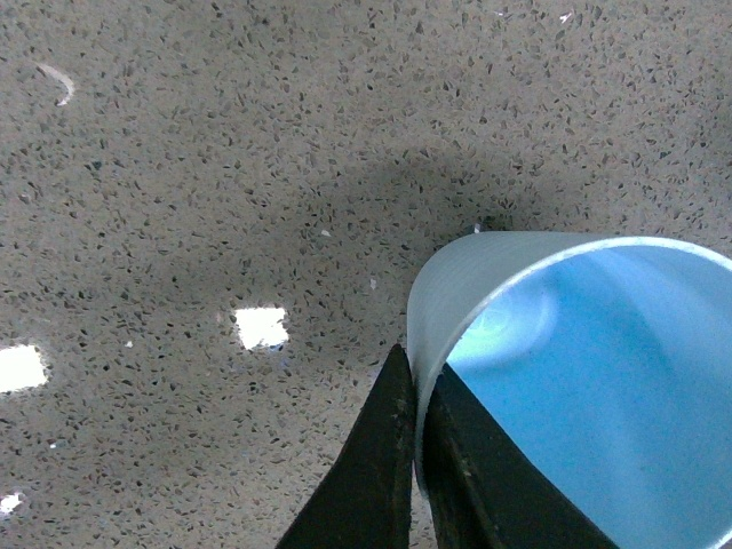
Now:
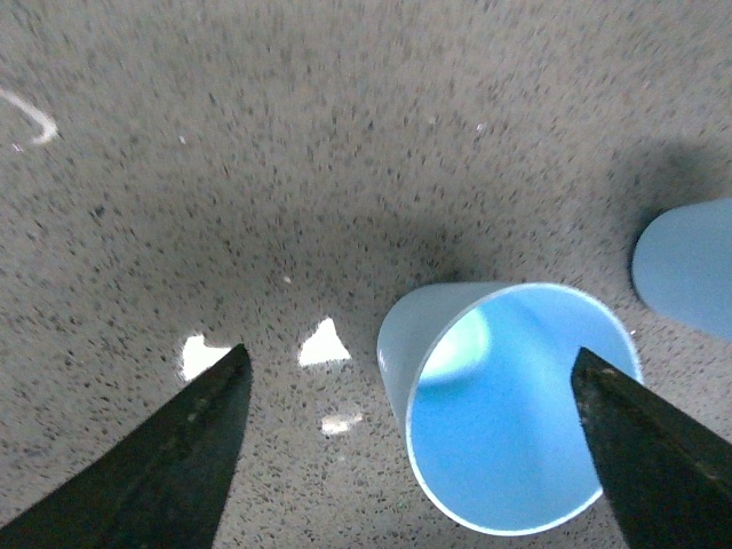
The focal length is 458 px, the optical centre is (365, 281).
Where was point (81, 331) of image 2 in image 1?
[92, 306]
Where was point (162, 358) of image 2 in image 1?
[186, 334]
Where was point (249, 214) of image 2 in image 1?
[274, 154]
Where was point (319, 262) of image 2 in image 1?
[363, 209]
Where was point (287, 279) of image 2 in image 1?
[326, 233]
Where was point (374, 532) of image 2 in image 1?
hidden
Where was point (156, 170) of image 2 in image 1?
[157, 108]
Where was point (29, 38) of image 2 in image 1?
out of view
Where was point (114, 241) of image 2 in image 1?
[118, 199]
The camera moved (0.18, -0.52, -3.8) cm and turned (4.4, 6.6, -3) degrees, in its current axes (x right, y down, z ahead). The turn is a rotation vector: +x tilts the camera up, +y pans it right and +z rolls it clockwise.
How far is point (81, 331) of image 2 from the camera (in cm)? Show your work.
In image 1: (92, 306)
Lens distortion: small
With the camera's turn undone = (92, 306) rotated by (-4.4, -6.6, 3) degrees = (11, 328)
Disparity in x = 11 − 81 = -70 px
Pixels from centre = 11 − 365 = -354 px
Depth = (focal length × move right − pixels from centre × move ahead) / disparity = (458 × 0.18 − (-354) × (-3.8)) / (-70) = (82.44 − 1345.2) / (-70) = -1262.76 / (-70) = 18.0 cm
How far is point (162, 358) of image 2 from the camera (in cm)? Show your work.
In image 1: (186, 334)
Lens distortion: small
With the camera's turn undone = (186, 334) rotated by (-4.4, -6.6, 3) degrees = (116, 362)
Disparity in x = 116 − 162 = -46 px
Pixels from centre = 116 − 365 = -249 px
Depth = (focal length × move right − pixels from centre × move ahead) / disparity = (458 × 0.18 − (-249) × (-3.8)) / (-46) = (82.44 − 946.2) / (-46) = -863.76 / (-46) = 18.8 cm
